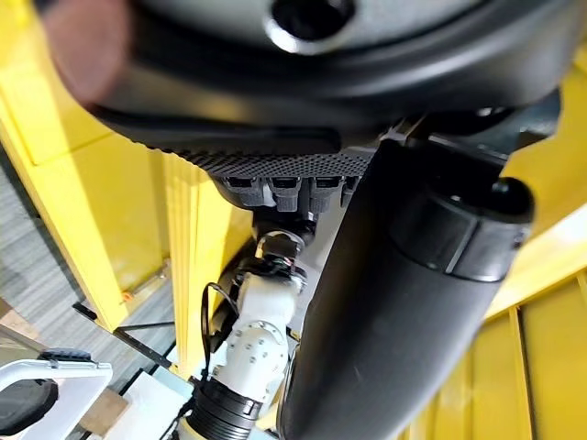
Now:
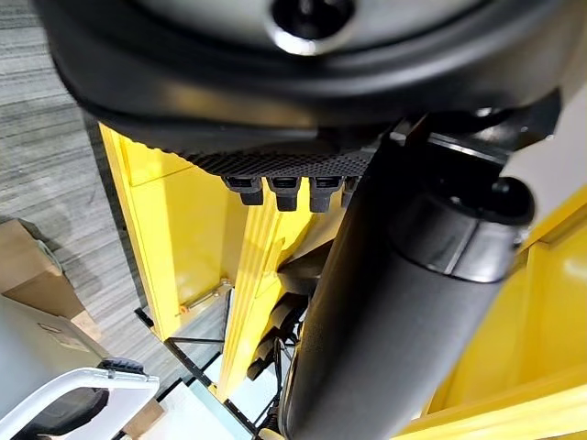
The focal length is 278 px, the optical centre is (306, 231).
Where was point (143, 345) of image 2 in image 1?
[91, 340]
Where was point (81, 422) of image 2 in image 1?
[32, 419]
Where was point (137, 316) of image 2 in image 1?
[76, 311]
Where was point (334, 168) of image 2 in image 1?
on the gripper
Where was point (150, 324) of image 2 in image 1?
[94, 317]
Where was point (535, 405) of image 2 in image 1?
hidden
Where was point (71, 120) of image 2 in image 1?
out of view
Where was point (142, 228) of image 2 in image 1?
[58, 213]
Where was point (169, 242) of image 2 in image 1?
[95, 226]
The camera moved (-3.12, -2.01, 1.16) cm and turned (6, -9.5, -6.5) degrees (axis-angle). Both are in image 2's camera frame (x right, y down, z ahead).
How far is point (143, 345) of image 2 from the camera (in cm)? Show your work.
Match in image 1: (91, 340)
Lens distortion: small
Corrected for the turn = (91, 340) rotated by (-6, 9.5, 6.5) degrees = (139, 340)
Shift in y = 340 − 345 = -5 px, too small to triangulate
Estimated depth ≈ 143.4 cm
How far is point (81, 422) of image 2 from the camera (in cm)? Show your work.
Match in image 1: (32, 419)
Lens distortion: too large to triangulate
Estimated depth ≈ 59.9 cm
